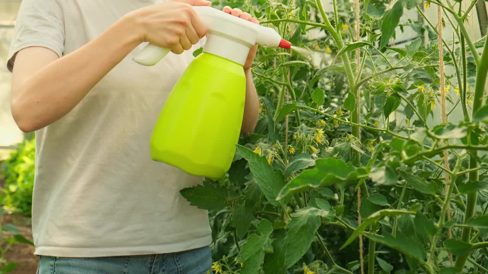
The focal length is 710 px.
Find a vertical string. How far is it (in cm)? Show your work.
Location: (443, 105)
Endpoints: (439, 6), (451, 263)
Apparent span = √((451 − 439)² + (263 − 6)²) = 257 px
True span ≈ 43.5 cm
Distance from the camera = focal length × true span ÷ apparent span = 710 × 43.5 ÷ 257 = 120.2 cm
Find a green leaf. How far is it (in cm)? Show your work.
Location: (321, 175)
Endpoints: (278, 195), (352, 166)
Apparent span = √((352 − 278)² + (195 − 166)²) = 79 px
True span ≈ 10.9 cm
Distance from the camera = focal length × true span ÷ apparent span = 710 × 10.9 ÷ 79 = 98.0 cm
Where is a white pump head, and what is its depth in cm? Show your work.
Location: (223, 38)
Endpoints: (132, 59), (288, 41)
Apparent span = √((288 − 132)² + (59 − 41)²) = 157 px
True span ≈ 27.5 cm
Distance from the camera = focal length × true span ÷ apparent span = 710 × 27.5 ÷ 157 = 124.4 cm
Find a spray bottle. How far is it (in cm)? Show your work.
Location: (207, 95)
Endpoints: (181, 168), (235, 16)
Apparent span = √((235 − 181)² + (168 − 16)²) = 161 px
True span ≈ 28.5 cm
Distance from the camera = focal length × true span ÷ apparent span = 710 × 28.5 ÷ 161 = 125.7 cm
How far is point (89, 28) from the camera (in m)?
1.419
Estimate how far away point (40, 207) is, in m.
1.465
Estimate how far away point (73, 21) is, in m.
1.413
